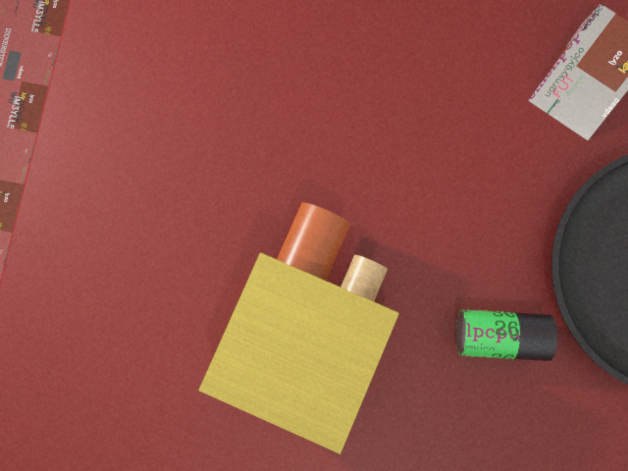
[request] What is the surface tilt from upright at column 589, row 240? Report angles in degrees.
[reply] 90°.
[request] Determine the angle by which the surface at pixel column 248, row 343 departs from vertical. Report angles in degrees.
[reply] 90°.
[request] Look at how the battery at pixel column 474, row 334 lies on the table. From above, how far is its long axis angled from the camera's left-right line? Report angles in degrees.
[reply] 3°.
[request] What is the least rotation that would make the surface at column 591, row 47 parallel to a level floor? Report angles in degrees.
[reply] 23°.
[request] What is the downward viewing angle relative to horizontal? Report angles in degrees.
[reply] 84°.
